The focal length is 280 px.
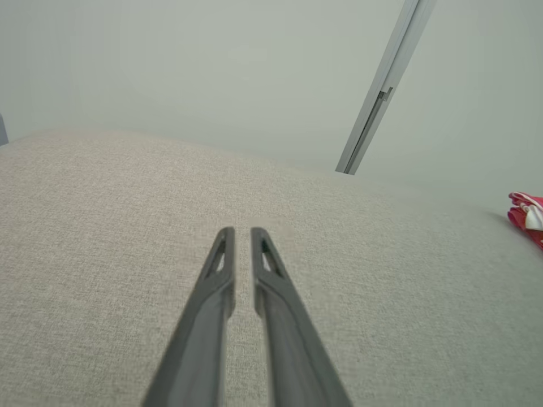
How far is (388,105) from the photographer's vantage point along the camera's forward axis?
0.77 metres

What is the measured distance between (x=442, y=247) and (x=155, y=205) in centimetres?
33.7

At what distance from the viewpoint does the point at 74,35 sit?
61.7 centimetres

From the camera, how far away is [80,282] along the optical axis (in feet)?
0.61

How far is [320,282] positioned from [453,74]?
0.76 m

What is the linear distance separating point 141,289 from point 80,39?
0.72 m

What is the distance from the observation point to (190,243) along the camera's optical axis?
0.801ft

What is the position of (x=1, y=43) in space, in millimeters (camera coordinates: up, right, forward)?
(393, -656, 607)

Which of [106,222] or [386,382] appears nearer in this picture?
[386,382]

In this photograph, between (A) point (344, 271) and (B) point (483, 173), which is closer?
(A) point (344, 271)

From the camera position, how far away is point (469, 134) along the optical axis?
82.2 centimetres

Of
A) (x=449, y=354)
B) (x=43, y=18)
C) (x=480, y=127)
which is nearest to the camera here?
(x=449, y=354)

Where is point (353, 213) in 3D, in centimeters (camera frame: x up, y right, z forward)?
(-1.3, 10.4, 36.7)

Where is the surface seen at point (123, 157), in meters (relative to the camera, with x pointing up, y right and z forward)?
(0.063, -0.200, 0.361)

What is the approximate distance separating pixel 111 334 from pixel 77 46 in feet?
2.47

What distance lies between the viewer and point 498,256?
1.216 feet

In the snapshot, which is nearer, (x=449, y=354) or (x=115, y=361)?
(x=115, y=361)

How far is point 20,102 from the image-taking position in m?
0.68

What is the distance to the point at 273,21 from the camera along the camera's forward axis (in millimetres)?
645

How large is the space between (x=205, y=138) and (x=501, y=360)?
726mm

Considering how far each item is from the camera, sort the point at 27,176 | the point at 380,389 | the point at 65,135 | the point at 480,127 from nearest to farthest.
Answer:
1. the point at 380,389
2. the point at 27,176
3. the point at 65,135
4. the point at 480,127

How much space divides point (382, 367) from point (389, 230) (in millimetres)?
186

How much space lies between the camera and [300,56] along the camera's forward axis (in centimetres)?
68.6
